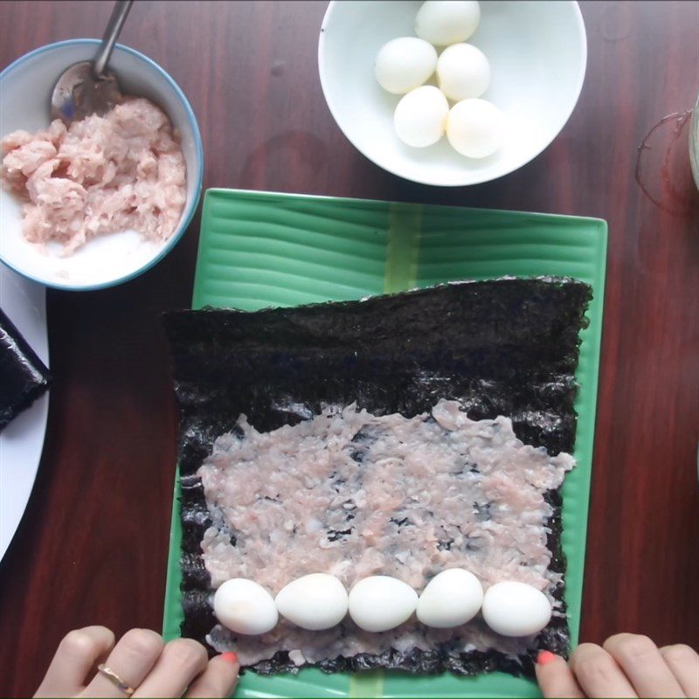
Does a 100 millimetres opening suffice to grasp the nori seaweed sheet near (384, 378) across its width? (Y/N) N.
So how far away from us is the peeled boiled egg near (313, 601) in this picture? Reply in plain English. Maybe 540 millimetres.
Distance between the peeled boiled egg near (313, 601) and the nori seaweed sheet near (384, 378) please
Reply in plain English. The distance is about 112 millimetres.
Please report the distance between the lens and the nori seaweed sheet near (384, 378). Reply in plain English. 567 millimetres, roughly.
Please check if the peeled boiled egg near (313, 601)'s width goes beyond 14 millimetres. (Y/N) Y.
